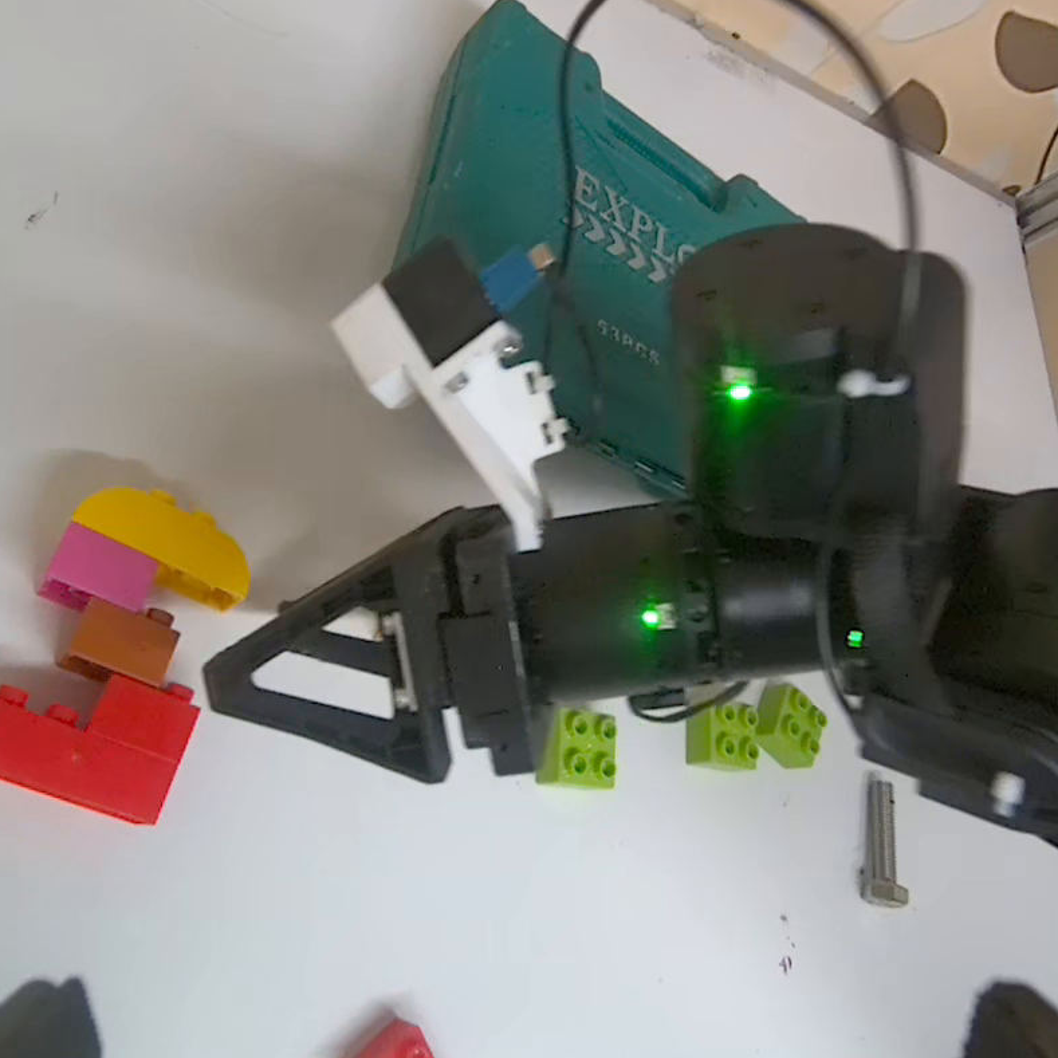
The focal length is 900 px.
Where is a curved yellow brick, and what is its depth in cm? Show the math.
Pixel: (144, 519)
Opposite edges: (102, 491), (245, 592)
Size in the image = √((245 - 102)² + (592 - 491)²) = 175 px
True size ≈ 5.9 cm
Depth = focal length · true size / size in the image = 900 · 5.9 / 175 = 30.3 cm
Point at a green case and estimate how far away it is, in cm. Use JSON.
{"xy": [653, 201], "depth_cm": 47.7}
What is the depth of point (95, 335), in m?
0.352
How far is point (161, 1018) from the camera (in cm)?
30.7
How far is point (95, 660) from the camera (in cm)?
29.7
